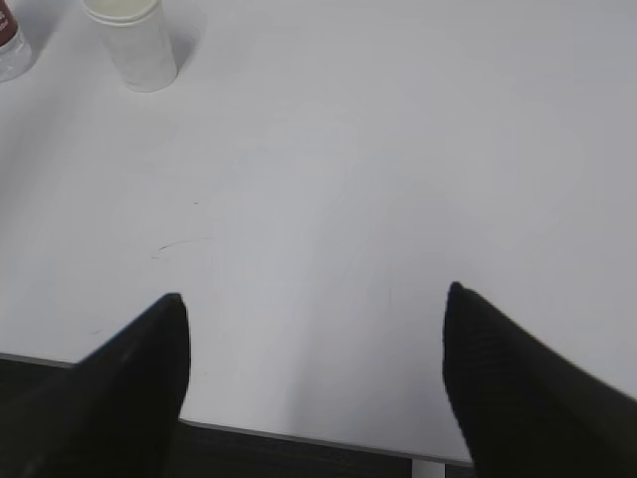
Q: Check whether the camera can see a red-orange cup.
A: no
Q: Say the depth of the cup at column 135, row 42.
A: about 41.6 cm
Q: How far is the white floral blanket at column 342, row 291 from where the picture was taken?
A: I can't answer that: there isn't a white floral blanket in the photo.
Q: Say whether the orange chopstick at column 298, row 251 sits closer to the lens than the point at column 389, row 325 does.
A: I don't see an orange chopstick.
